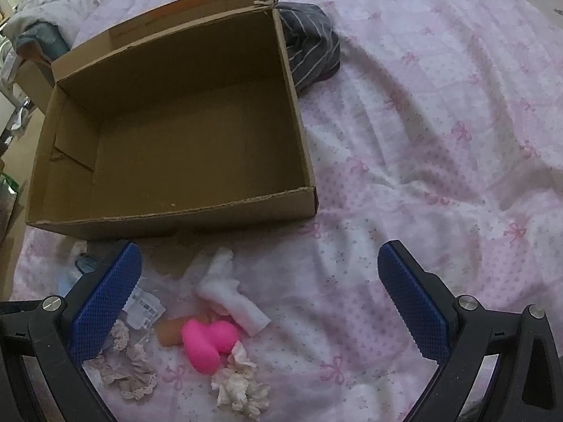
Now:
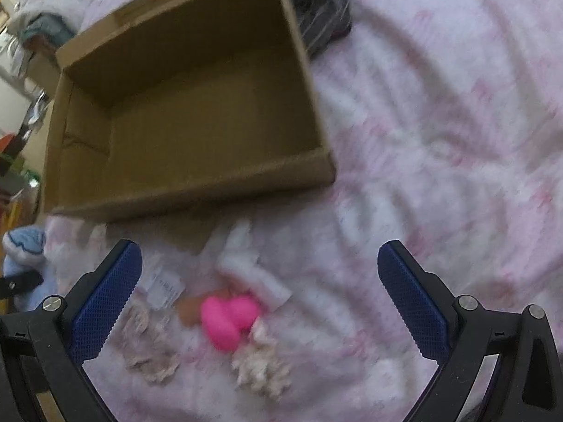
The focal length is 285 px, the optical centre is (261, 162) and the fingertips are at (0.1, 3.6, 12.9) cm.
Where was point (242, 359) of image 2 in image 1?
[221, 381]
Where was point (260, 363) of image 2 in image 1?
[240, 383]
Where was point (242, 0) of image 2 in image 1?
[240, 33]
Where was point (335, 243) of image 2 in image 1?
[314, 274]
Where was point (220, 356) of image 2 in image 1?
[198, 377]
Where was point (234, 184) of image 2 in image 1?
[221, 214]
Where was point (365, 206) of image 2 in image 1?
[344, 239]
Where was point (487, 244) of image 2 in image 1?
[460, 276]
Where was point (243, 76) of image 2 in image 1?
[232, 108]
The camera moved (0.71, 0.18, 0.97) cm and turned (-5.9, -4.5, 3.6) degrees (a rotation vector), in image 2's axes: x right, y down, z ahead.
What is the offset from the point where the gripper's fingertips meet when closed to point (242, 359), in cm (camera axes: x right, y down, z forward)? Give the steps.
Same point in image 1: (221, 381)
Lens distortion: too large to triangulate
Depth ≈ 15.8 cm
Right of the camera ≈ -1.3 cm
Down from the camera ≈ 13.3 cm
Offset = (right, down, depth) − fingertips = (-1.3, 13.3, 15.8) − (0.1, 3.6, 12.9) = (-1.4, 9.7, 2.9) cm
If I closed now, would that point be between the fingertips? no
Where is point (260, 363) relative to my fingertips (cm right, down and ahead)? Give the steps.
Same point in image 1: (240, 383)
Lens distortion: too large to triangulate
Depth ≈ 14.2 cm
Right of the camera ≈ -0.1 cm
Down from the camera ≈ 12.2 cm
Offset = (right, down, depth) − fingertips = (-0.1, 12.2, 14.2) − (0.1, 3.6, 12.9) = (-0.2, 8.6, 1.3) cm
If I closed now, would that point be between the fingertips? no
